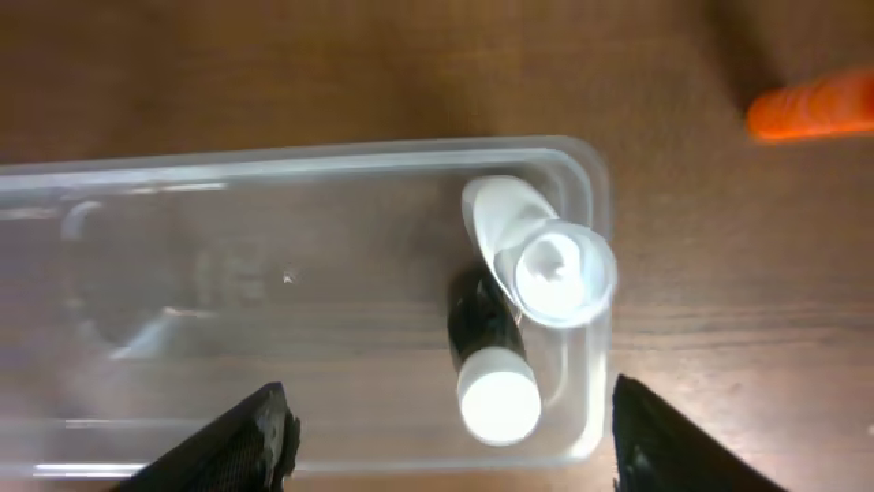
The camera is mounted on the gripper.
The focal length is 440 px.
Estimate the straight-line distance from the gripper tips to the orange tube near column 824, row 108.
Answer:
Distance is 22.6 cm.
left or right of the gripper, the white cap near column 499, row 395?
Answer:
Right, no doubt.
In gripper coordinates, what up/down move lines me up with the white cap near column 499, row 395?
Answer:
The gripper should go 4.6 cm down.
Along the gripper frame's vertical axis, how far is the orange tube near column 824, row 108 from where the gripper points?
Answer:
It's 4.5 cm up in the gripper's frame.
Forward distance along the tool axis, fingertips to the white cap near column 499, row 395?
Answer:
Close to 5.2 cm.
